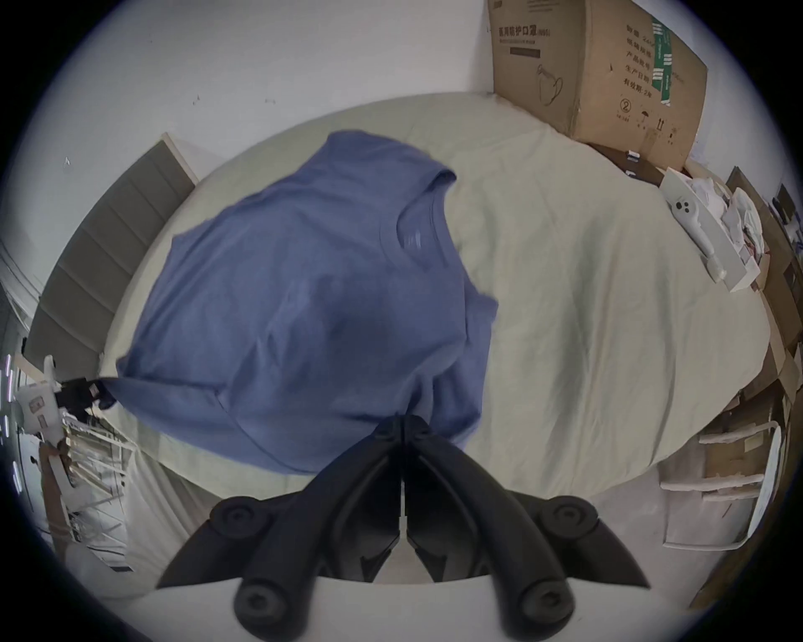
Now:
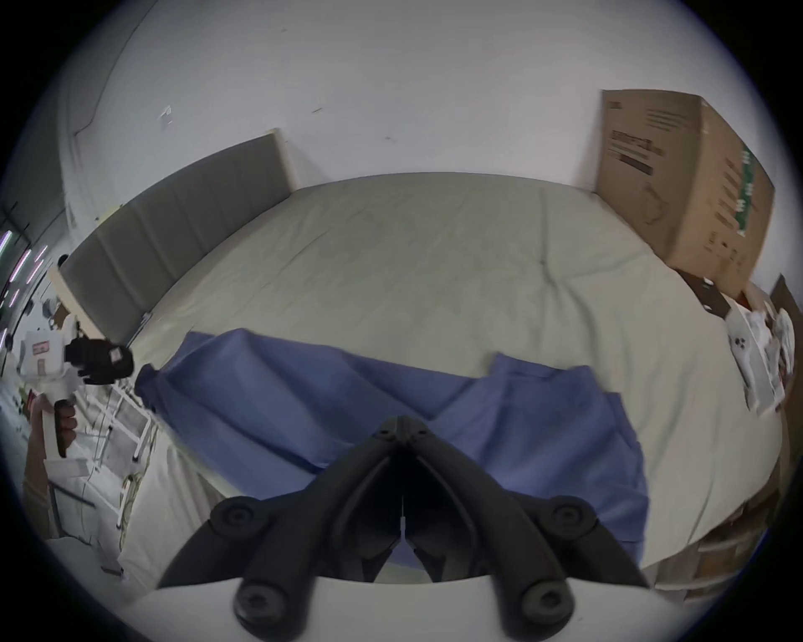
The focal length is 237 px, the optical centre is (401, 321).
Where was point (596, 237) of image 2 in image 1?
[476, 126]
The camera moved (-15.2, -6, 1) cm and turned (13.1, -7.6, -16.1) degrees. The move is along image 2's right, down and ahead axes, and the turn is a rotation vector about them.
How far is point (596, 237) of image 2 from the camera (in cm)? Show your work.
Same point in image 1: (476, 126)
Lens distortion: too large to triangulate
Depth ~ 42.2 cm
